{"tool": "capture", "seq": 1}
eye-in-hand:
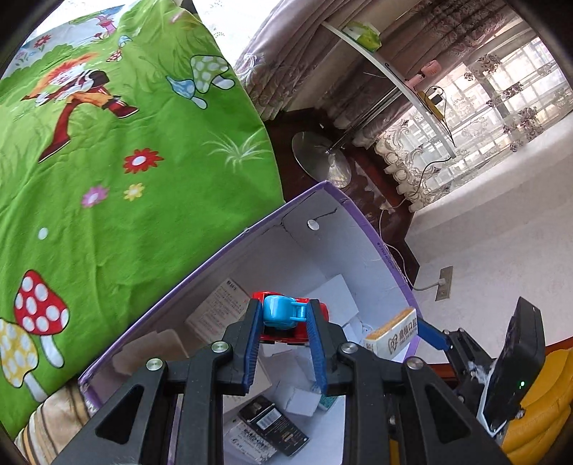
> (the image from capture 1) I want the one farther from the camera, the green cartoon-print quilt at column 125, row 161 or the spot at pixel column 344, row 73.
spot at pixel column 344, row 73
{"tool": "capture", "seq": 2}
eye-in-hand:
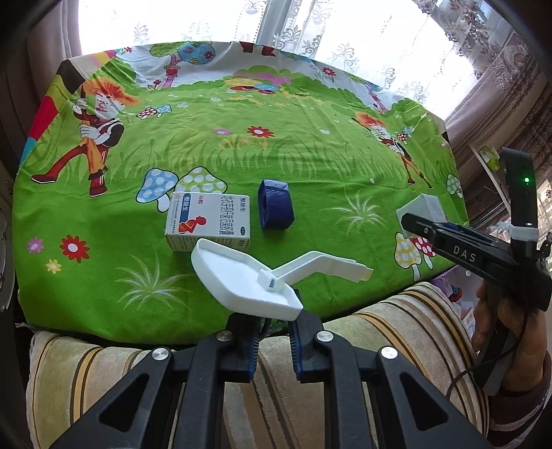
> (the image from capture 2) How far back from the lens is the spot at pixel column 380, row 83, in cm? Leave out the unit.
56.6
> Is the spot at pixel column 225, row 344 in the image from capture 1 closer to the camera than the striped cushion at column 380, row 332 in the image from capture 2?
Yes.
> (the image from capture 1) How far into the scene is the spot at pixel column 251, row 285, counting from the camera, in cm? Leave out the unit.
27.1
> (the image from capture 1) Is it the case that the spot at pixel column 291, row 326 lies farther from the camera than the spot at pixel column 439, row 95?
No.
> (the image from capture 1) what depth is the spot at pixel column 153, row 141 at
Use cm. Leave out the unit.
15.8
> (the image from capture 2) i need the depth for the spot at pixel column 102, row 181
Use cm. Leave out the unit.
19.1
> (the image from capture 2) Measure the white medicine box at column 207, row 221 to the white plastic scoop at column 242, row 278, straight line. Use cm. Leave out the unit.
8.7
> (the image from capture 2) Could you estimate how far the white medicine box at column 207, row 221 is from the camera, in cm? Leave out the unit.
16.1
